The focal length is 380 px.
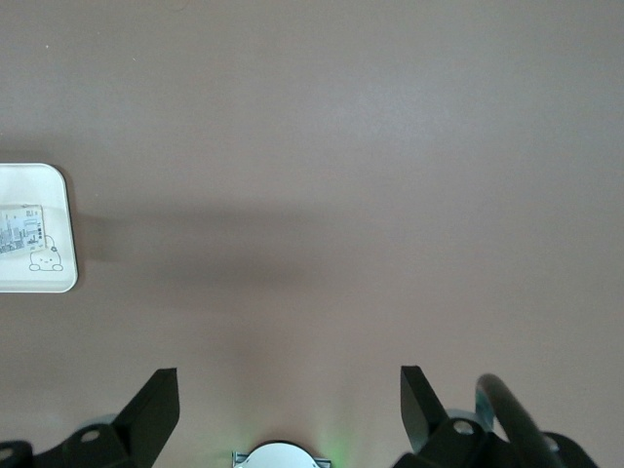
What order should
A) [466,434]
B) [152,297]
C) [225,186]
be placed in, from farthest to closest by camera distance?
[152,297], [225,186], [466,434]

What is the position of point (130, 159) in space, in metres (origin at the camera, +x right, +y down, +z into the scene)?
(-0.294, -0.122, 0.599)

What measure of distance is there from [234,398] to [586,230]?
0.66 meters

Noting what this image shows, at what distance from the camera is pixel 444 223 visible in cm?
59.9

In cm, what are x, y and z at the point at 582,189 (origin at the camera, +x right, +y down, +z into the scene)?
(41.5, -7.1, 57.8)

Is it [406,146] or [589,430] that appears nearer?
[406,146]

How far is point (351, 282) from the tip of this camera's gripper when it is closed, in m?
0.47

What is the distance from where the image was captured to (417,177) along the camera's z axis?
586 millimetres

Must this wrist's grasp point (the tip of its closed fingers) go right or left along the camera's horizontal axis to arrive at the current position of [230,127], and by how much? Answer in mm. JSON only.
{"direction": "left", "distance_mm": 119}

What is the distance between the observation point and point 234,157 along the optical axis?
0.59 m

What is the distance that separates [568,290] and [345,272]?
0.37m

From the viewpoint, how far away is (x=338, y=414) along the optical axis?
2.230 feet

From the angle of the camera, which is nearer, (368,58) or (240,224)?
(368,58)

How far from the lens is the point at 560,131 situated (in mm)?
561

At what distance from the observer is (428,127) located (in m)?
0.57

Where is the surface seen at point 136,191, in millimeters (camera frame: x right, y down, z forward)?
(-290, -71, 610)

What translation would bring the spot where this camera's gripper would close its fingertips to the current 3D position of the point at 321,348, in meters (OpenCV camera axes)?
(0.023, 0.136, 0.489)

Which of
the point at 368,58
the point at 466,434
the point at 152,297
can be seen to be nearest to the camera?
the point at 466,434

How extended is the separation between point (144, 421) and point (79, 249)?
2.038ft

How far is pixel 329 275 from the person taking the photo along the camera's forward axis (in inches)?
24.61

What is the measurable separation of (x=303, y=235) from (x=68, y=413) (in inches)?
22.30

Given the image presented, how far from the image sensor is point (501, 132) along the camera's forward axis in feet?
1.85

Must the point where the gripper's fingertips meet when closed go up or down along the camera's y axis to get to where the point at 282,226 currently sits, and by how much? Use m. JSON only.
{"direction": "up", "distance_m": 0.074}

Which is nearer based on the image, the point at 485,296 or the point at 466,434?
the point at 466,434

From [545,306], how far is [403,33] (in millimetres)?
489

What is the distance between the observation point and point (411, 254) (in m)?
0.61

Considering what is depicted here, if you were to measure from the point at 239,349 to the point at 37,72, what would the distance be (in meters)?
0.55
